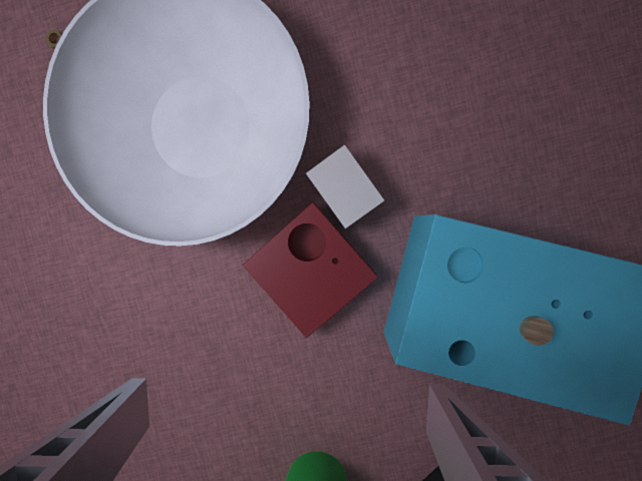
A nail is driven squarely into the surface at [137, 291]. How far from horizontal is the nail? approx. 90 degrees
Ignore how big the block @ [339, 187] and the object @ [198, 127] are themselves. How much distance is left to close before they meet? approx. 8 millimetres
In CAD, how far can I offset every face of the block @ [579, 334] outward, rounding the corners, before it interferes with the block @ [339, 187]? approx. 29 millimetres
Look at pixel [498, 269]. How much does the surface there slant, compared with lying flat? approx. 0 degrees
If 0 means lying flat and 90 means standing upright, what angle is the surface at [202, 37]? approx. 33 degrees
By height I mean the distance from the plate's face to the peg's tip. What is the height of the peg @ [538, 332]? approx. 6 millimetres
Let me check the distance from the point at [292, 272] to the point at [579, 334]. approx. 185 millimetres
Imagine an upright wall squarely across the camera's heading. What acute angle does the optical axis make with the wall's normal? approx. 85 degrees
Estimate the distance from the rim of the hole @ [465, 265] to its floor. approx. 4 millimetres
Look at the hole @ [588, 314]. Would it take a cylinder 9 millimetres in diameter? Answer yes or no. no
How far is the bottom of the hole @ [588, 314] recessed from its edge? approx. 7 millimetres
